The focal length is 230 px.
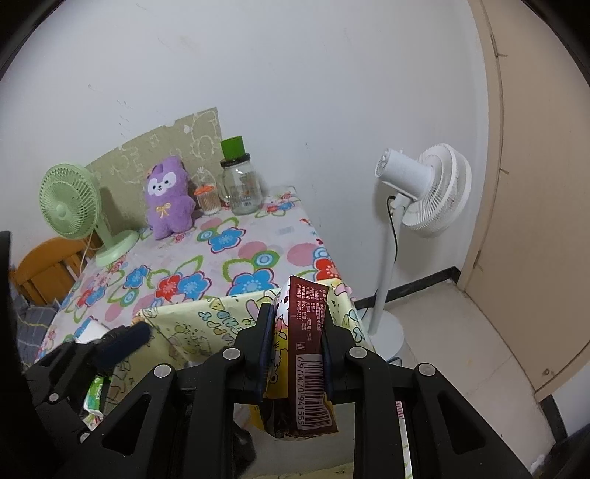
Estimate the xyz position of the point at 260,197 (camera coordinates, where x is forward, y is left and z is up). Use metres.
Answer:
(0.541, 0.080, 0.136)

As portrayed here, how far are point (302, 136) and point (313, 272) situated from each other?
441 mm

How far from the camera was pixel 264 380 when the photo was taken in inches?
2.90

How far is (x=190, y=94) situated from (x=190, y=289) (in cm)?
51.3

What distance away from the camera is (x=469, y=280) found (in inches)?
38.28

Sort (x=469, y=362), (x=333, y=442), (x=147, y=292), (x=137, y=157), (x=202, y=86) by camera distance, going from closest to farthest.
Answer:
(x=333, y=442)
(x=147, y=292)
(x=202, y=86)
(x=137, y=157)
(x=469, y=362)

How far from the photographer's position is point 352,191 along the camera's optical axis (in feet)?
2.33

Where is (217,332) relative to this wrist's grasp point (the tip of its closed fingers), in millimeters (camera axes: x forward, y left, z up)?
(62, 71, -37)

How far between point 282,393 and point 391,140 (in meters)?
0.77

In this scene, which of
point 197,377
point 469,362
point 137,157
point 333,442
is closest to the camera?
point 197,377

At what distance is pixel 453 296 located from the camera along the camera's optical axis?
103.7 centimetres

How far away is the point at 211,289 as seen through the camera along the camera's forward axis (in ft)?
1.12

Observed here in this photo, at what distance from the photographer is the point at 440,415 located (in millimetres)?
43

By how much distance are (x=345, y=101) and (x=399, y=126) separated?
20.5cm

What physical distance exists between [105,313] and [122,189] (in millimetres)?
431

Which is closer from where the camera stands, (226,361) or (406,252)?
(226,361)

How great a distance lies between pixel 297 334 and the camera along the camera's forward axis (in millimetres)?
87

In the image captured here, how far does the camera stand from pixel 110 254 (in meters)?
0.49

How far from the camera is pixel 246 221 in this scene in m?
0.51

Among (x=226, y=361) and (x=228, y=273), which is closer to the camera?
(x=226, y=361)

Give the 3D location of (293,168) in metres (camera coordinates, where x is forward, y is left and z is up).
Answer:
(0.637, -0.001, 0.248)

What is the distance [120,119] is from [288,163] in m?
0.54

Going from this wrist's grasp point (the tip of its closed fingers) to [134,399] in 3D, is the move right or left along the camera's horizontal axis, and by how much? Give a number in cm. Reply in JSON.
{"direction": "left", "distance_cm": 5.2}

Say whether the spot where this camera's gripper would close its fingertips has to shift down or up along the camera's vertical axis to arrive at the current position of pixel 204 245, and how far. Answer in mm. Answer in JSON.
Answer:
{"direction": "up", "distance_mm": 51}

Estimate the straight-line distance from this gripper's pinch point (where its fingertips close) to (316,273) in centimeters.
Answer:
20.7

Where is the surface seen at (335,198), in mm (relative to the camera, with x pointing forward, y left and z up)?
(713, -135, 176)
